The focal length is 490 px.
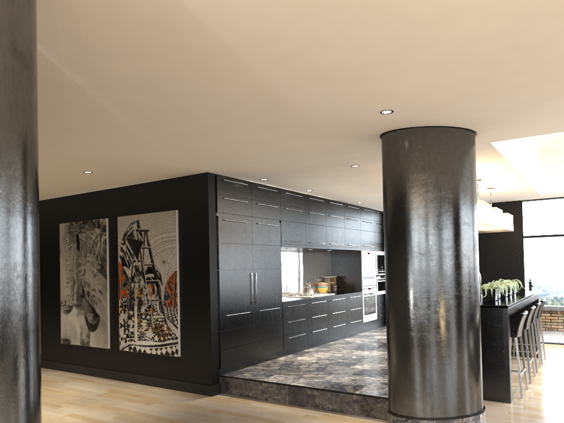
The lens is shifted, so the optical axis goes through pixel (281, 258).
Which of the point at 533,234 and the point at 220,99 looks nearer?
the point at 220,99

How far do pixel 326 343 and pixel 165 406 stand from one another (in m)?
3.52

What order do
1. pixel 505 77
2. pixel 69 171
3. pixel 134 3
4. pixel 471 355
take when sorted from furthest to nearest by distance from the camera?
pixel 69 171, pixel 471 355, pixel 505 77, pixel 134 3

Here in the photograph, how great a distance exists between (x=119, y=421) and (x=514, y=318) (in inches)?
213

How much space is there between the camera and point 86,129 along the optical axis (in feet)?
13.4

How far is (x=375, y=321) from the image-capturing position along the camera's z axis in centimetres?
1014

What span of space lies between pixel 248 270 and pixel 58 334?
3.45 m

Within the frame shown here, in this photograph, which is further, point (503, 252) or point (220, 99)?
point (503, 252)

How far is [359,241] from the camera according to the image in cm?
957

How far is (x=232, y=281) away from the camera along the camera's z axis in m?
6.27

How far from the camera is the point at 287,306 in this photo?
24.0 feet

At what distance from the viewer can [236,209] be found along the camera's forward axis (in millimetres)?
6369

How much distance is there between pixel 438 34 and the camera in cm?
254

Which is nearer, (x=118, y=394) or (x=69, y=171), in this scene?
(x=69, y=171)

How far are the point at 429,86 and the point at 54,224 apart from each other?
648 cm

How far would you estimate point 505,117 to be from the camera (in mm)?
3992

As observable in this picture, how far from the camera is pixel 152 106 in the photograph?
355cm

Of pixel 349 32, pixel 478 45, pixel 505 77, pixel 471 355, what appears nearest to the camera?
pixel 349 32

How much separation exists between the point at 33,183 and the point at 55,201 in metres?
6.97

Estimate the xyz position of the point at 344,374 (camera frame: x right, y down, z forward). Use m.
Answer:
(0.76, 1.42, 5.95)

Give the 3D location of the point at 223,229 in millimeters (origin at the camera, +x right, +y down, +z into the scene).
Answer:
(-741, -356, 6144)

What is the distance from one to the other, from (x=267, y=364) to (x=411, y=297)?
2.96 m

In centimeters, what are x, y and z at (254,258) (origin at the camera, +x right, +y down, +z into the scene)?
(-37, 0, 668)
